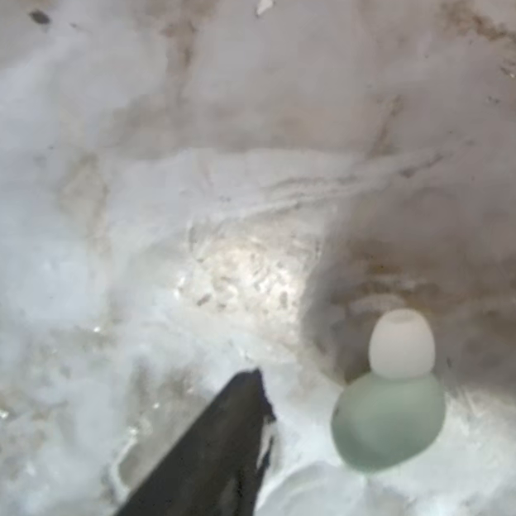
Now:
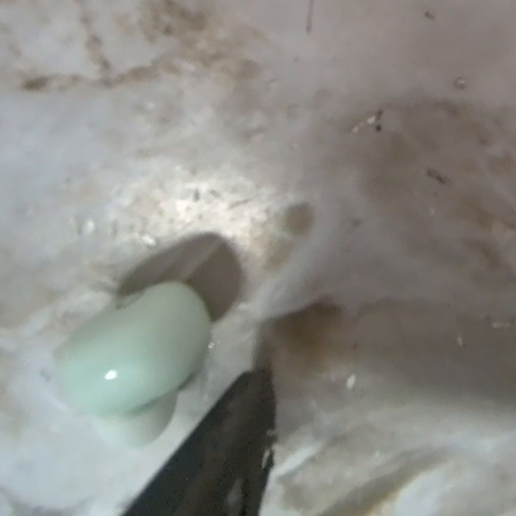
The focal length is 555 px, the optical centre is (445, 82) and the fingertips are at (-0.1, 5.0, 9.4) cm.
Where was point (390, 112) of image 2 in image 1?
out of view
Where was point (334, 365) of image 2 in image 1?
out of view
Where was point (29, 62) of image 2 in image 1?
out of view
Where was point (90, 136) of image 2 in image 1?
out of view
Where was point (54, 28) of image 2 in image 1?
out of view
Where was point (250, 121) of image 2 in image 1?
out of view
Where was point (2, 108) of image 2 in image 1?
[508, 130]
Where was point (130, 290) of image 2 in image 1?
out of view
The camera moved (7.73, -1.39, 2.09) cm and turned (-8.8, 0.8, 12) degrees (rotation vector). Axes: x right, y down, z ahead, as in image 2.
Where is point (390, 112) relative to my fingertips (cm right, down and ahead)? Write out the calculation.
In image 1: out of view, so can't triangulate
Depth ≈ 8.4 cm
Right of the camera = (x − centre x) × depth ÷ focal length = (390 − 445) × 8.4 ÷ 555 = -0.8 cm
Down from the camera = (y − centre y) × depth ÷ focal length = (112 − 82) × 8.4 ÷ 555 = 0.5 cm
Offset = (right, down, depth) − fingertips = (-0.8, 0.5, 8.4) − (-0.1, 5.0, 9.4) = (-0.7, -4.5, -1.0) cm
Would the fingertips close on that exact spot? no
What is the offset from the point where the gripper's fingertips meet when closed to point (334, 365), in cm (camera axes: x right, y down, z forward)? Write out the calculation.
In image 1: out of view, so can't triangulate
Depth ≈ 9.5 cm
Right of the camera ≈ -1.9 cm
Down from the camera ≈ 4.5 cm
Offset = (right, down, depth) − fingertips = (-1.9, 4.5, 9.5) − (-0.1, 5.0, 9.4) = (-1.8, -0.5, 0.1) cm
Would the fingertips close on that exact spot? yes
